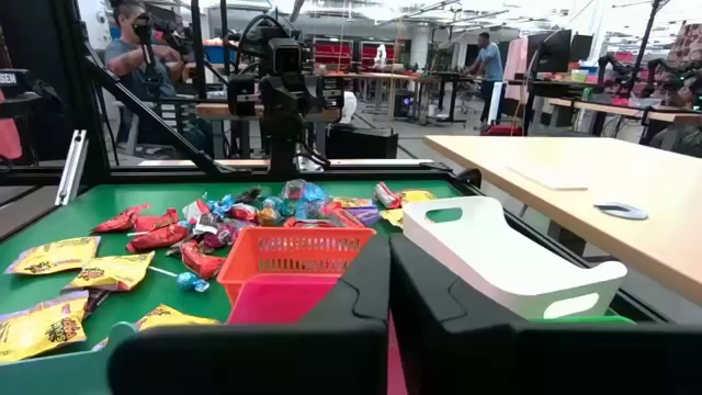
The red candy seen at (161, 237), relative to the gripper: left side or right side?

Left.

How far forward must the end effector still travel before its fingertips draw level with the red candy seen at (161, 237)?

31.9 cm.

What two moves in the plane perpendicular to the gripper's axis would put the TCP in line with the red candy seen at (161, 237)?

Left by 25.7 cm, down by 15.7 cm.

